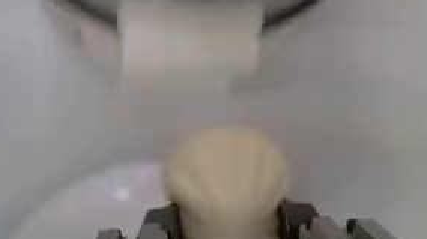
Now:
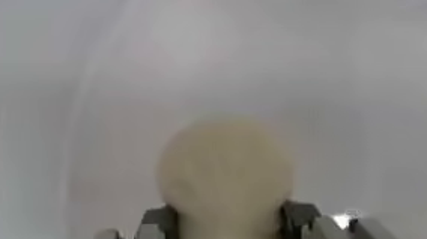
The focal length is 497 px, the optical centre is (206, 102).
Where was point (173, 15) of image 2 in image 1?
[42, 237]
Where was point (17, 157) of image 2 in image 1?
out of view
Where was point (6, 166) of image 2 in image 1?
out of view
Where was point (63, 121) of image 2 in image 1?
out of view
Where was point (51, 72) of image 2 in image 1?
out of view
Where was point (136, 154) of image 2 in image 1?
out of view
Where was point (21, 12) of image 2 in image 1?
out of view
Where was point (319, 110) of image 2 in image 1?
out of view
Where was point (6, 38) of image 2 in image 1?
out of view
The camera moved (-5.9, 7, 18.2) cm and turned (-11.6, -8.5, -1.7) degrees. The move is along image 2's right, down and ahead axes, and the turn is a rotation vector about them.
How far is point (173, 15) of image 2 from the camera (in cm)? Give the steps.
Same point in image 1: (42, 237)
Lens distortion: small
Without the rotation = (42, 237) rotated by (11.6, 8.5, 1.7) degrees = (122, 127)
Disparity in y = 127 - 15 = 112 px
Pixels from centre = 127 - 102 = 25 px
Depth = (focal length * move down - pixels from centre * move ahead) / disparity = (497 * 7 - 25 * 18.2) / 112 = (3479 - 455) / 112 = 3024 / 112 = 27.0 cm
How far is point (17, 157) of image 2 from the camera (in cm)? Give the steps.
Same point in image 1: out of view, so can't triangulate
Depth: about 27.9 cm
